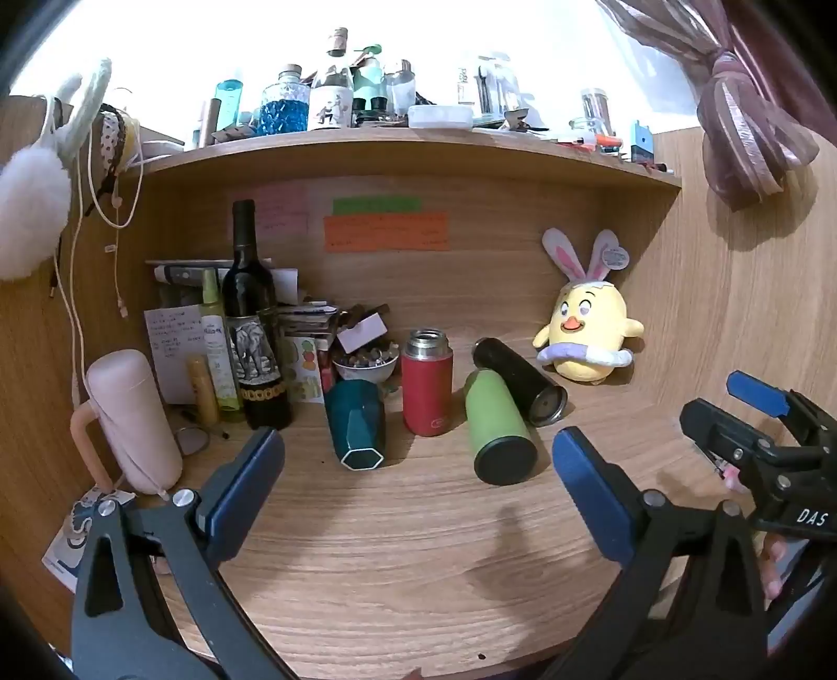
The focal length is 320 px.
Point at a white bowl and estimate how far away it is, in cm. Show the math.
Pixel: (385, 369)
Endpoints: (338, 373), (394, 369)
Size in the image = sqrt((394 - 338)^2 + (373 - 369)^2) = 56 px
Actual size: about 8.8 cm
Distance from the camera = focal length * actual size / size in the image = 320 * 8.8 / 56 = 50.3 cm
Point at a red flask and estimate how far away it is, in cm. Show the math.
Pixel: (428, 355)
Endpoints: (427, 328), (427, 436)
Size in the image = 436 - 328 = 108 px
Actual size: about 13.5 cm
Distance from the camera = focal length * actual size / size in the image = 320 * 13.5 / 108 = 40.0 cm
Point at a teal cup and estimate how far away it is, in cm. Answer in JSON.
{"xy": [355, 416], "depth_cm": 33.6}
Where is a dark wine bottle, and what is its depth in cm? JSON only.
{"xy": [248, 291], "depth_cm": 33.4}
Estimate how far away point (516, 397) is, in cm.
42.2
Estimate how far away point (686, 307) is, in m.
0.36
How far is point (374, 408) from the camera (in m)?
0.35
